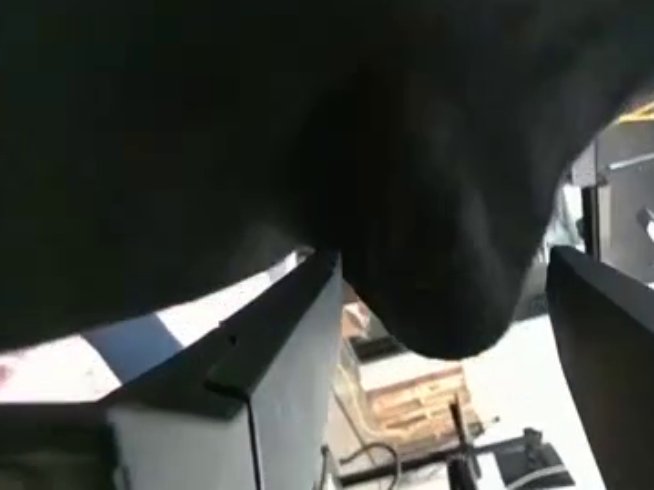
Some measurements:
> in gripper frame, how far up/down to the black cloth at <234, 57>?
3.7 cm up.
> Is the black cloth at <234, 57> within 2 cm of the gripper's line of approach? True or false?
False.
